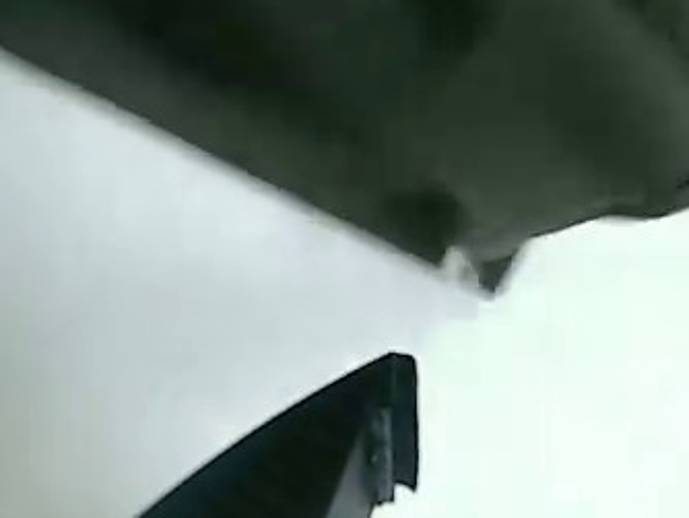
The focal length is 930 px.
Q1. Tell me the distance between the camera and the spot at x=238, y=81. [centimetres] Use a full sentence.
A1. The estimated depth of the spot at x=238, y=81 from the camera is 16.9 cm.

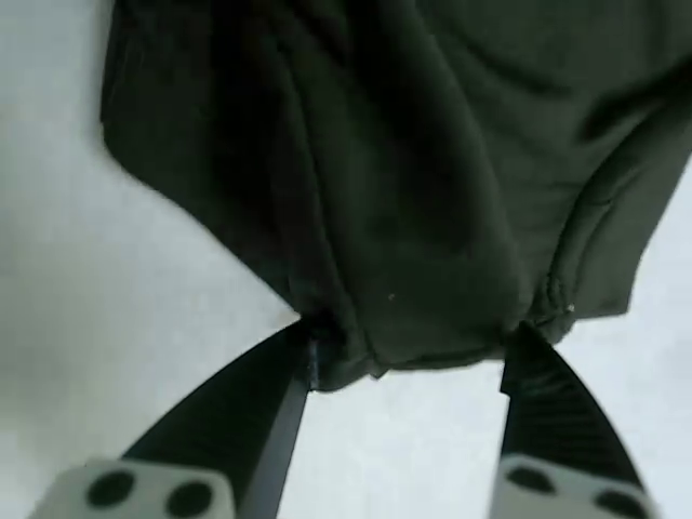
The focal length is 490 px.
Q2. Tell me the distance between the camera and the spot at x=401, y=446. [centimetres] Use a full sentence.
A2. The estimated depth of the spot at x=401, y=446 from the camera is 16.6 cm.

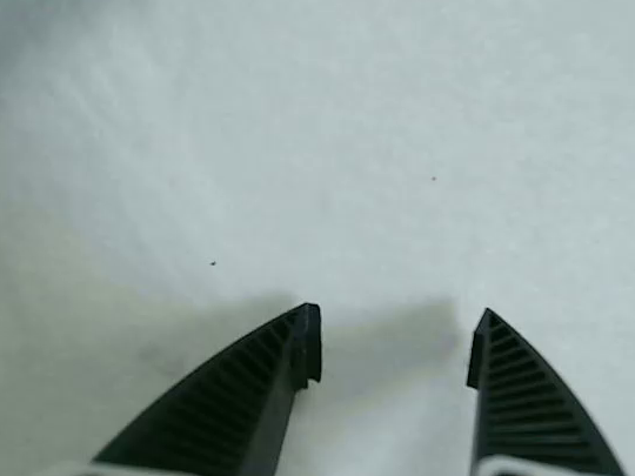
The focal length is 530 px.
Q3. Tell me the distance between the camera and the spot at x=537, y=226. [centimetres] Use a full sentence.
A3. The estimated depth of the spot at x=537, y=226 from the camera is 12.9 cm.

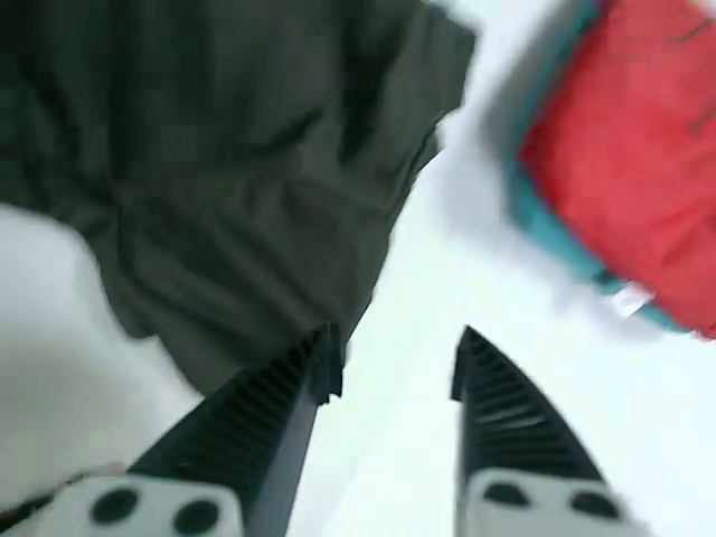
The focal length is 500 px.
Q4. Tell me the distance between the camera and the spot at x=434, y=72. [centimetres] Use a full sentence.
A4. The estimated depth of the spot at x=434, y=72 from the camera is 25.7 cm.

